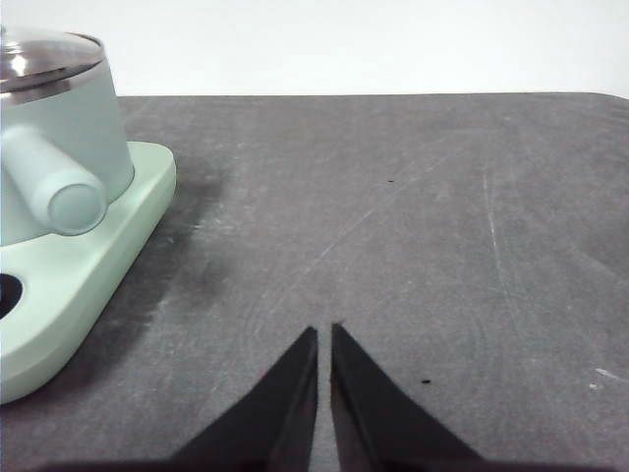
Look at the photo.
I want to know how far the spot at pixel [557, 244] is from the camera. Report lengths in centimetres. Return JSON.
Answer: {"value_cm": 36}
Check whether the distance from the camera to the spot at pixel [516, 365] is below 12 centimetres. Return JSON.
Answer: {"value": false}
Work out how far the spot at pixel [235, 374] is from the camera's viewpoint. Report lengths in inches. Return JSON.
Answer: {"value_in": 10}
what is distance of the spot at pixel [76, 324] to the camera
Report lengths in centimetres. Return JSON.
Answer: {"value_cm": 23}
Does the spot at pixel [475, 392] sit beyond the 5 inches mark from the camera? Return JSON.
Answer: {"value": true}
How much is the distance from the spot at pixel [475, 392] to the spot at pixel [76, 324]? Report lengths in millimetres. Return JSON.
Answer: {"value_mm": 216}
